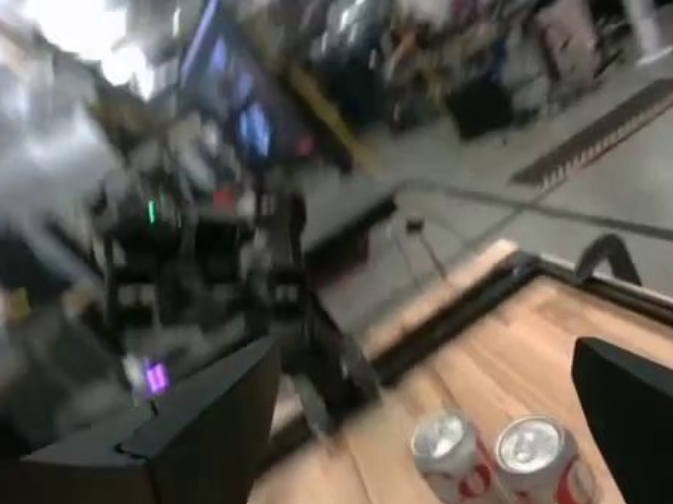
Question: Would the hand remain short of the can at column 548, row 479 following a 82 mm forward move along its axis? Write 1 for yes and 0 for no.
Answer: 1

Question: The can at column 548, row 479 right of the gripper? Write 1 for yes and 0 for no.
Answer: 1

